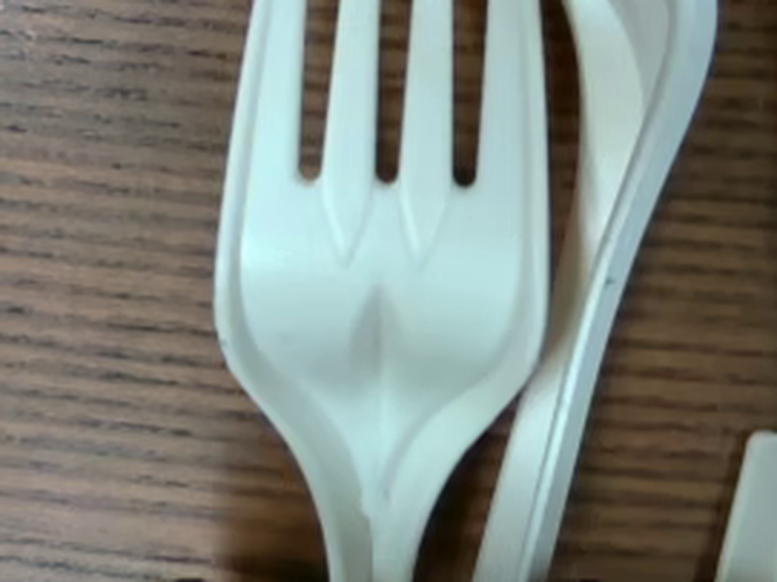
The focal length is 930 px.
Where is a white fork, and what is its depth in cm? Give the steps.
Location: (379, 276)
Edges: (216, 308), (546, 308)
Span in the image = 546 - 216 = 330 px
True span ~ 3.0 cm
Depth = focal length * true span / span in the image = 930 * 3.0 / 330 = 8.5 cm
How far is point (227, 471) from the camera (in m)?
0.10
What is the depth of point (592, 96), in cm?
8.5
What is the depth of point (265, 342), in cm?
8.4
